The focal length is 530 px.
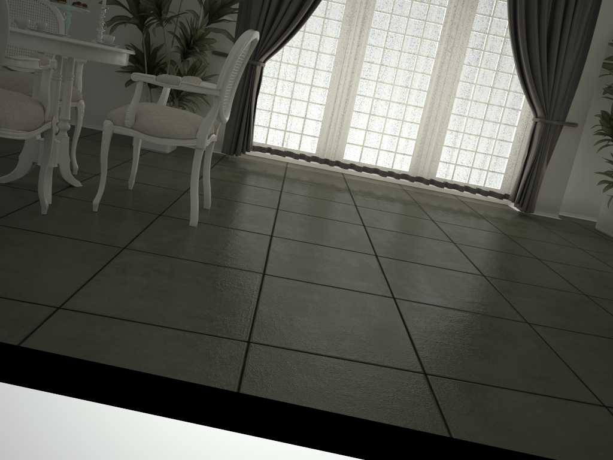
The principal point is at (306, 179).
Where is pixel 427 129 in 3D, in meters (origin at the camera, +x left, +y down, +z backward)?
(-1.19, -0.49, -5.20)

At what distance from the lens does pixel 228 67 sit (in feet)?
8.55

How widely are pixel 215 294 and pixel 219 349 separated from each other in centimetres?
40

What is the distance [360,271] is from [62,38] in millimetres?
1776

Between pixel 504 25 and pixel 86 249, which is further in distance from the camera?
pixel 504 25

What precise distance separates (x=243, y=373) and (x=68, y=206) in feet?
5.33

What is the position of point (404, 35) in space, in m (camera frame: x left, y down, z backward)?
(-0.93, -1.37, -5.00)

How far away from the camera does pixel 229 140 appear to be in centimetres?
501

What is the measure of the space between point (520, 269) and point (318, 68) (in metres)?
2.71

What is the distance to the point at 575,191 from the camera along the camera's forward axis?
566cm

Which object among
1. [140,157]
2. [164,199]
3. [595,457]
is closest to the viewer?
[595,457]

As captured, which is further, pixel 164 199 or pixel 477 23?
pixel 477 23

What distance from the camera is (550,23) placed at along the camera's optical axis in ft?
16.2

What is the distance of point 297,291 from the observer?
2.20 meters

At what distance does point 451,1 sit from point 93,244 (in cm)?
406

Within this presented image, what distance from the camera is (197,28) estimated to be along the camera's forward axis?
4417 millimetres

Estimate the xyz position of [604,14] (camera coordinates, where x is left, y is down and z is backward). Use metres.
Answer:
(-2.85, -1.58, -5.04)

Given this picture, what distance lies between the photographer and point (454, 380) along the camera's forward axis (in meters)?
1.73

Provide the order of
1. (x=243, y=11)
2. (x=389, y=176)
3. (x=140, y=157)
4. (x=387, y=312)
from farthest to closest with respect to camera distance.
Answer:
(x=389, y=176)
(x=243, y=11)
(x=140, y=157)
(x=387, y=312)

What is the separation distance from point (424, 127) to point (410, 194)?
2.18 ft

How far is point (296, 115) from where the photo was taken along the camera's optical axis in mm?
5180

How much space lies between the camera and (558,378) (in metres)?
1.88

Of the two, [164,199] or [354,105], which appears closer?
[164,199]
